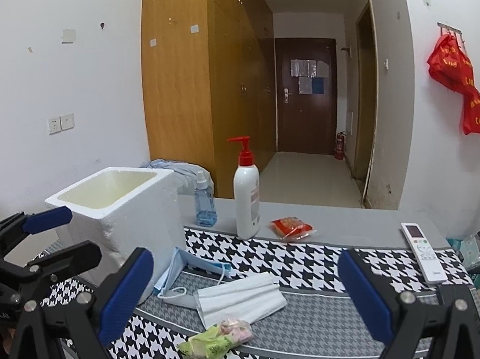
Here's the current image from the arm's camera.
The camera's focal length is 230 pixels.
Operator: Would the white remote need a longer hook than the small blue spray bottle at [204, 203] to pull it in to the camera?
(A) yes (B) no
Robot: B
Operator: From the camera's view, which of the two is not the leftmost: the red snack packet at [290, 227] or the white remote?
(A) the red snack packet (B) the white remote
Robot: B
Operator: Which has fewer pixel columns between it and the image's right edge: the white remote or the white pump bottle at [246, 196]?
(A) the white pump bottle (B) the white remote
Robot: B
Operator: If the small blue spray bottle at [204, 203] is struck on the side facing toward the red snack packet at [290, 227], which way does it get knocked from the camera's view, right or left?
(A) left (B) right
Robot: A
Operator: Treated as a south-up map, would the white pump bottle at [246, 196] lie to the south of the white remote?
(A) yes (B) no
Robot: A
